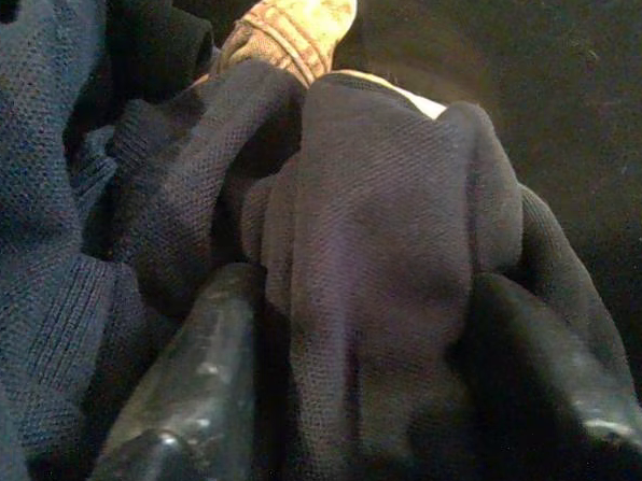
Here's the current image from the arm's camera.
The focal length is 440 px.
Q: In this picture, how far from the camera is the point at x=567, y=13? Measure in inches. Roughly is fine. Say it as you would aloud.
A: Five inches
Q: In this picture, how far from the camera is the point at x=42, y=64? Measure in inches. Roughly is fine. Say it as you would aloud.
A: Three inches
Q: In this picture, how far from the camera is the point at x=393, y=59? Measure in inches. Roughly is fine. Say it as you would aloud.
A: Seven inches
